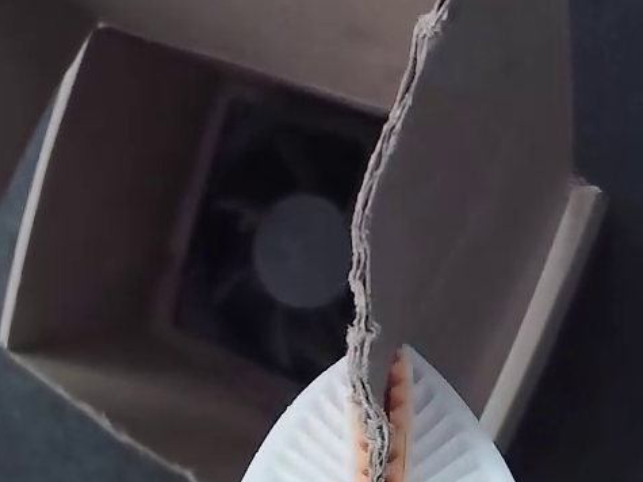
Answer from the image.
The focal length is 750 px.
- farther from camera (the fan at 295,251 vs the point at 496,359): The fan at 295,251
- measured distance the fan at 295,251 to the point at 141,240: 2.6 inches
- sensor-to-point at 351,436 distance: 4.8 inches
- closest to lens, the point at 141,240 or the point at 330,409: The point at 330,409
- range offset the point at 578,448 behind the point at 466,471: 5.6 inches
